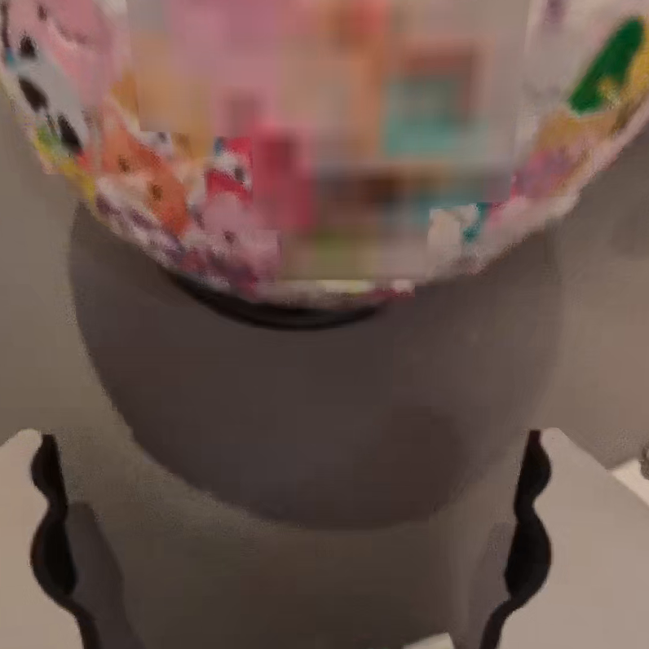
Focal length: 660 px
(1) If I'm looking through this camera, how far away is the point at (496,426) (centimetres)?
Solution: 17.6 centimetres
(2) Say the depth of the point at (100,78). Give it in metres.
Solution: 0.090 metres
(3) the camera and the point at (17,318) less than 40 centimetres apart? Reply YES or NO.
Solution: YES
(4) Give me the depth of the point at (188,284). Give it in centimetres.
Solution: 18.0 centimetres
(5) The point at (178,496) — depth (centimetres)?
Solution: 15.6 centimetres
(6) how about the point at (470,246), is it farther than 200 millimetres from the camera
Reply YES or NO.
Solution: NO
